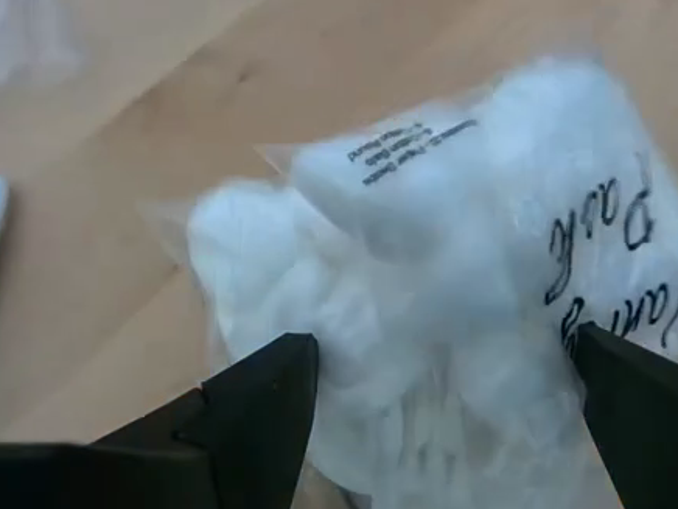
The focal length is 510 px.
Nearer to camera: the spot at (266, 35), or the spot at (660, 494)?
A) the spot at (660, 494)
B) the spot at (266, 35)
A)

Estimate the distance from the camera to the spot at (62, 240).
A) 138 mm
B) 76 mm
A)

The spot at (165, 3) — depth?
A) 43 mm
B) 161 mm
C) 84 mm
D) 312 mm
B)

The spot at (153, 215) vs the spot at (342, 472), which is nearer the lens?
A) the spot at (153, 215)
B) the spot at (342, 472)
B)

